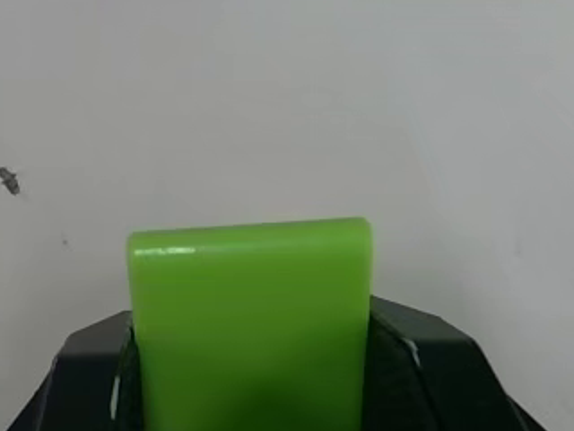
Please report the distance between the lens and the surface at column 451, row 387.
A. 7.0 cm B. 14.8 cm
A.
How far is it from the lime green block at pixel column 250, row 331 over to the surface at column 214, row 356?
0.5 cm.
The lime green block at pixel column 250, row 331 — depth?
A. 8.3 cm B. 17.3 cm C. 36.1 cm D. 75.2 cm
A.
Which is farther from the spot the photo was taken from, the surface at column 52, row 394 or the surface at column 494, row 307?
A. the surface at column 494, row 307 B. the surface at column 52, row 394
A.
How far away from the viewer does the surface at column 293, row 225 sit?
A. 8.3 cm B. 4.6 cm
A.
Quick check: how far is the surface at column 52, row 394 from the surface at column 451, row 387?
A. 7.2 cm B. 3.9 cm
B.
How much is the distance from the surface at column 494, row 307 to the surface at column 420, row 372?
A. 2.2 cm B. 4.4 cm C. 17.7 cm D. 8.9 cm
B.
At what distance from the camera does the surface at column 420, row 372 appear?
A. 7.2 cm B. 11.3 cm
A.
